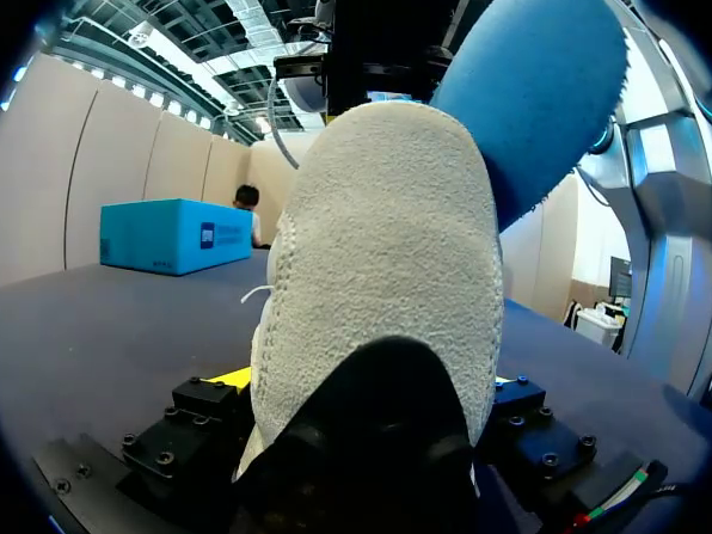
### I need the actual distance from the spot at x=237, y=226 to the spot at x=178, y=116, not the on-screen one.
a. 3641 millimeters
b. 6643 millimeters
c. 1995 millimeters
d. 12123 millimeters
c. 1995 millimeters

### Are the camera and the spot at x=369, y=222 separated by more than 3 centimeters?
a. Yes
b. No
a. Yes

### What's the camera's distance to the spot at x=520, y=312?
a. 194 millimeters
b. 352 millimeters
b. 352 millimeters

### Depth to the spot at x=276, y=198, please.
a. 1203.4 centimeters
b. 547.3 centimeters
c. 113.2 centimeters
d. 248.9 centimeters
d. 248.9 centimeters

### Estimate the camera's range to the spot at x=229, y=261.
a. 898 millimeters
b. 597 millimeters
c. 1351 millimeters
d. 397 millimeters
b. 597 millimeters

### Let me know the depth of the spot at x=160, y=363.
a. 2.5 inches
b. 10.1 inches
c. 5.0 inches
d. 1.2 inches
c. 5.0 inches

